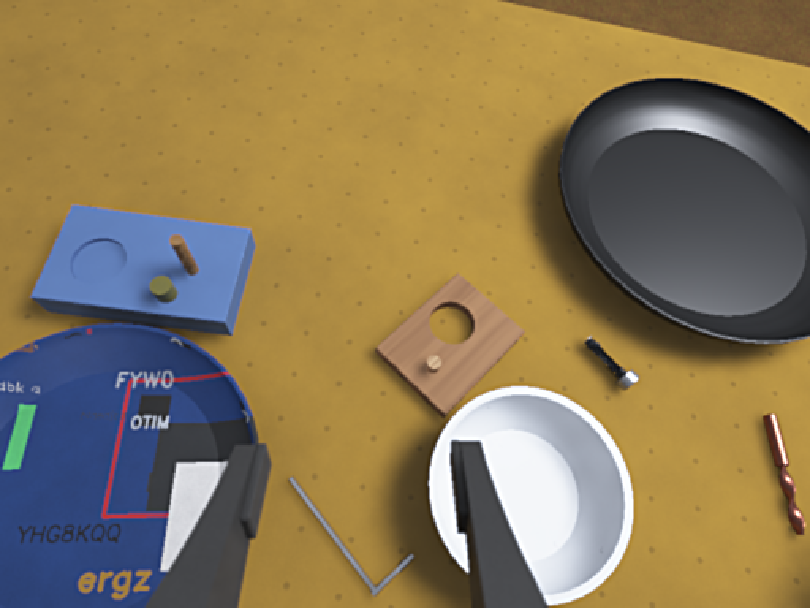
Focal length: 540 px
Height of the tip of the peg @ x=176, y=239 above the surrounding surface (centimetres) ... 3.3
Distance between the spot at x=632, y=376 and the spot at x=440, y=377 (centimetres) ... 11.3
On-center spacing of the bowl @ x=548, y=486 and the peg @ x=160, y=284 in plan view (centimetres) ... 22.2
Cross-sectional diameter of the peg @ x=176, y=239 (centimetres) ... 0.7
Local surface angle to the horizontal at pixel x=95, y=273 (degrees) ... 1
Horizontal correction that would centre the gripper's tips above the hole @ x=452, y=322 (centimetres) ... 11.8
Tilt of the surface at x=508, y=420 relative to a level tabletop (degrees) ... 49
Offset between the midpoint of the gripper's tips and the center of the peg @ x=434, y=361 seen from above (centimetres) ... 8.8
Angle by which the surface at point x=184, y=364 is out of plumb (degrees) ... 58
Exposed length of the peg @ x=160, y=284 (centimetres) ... 1.1
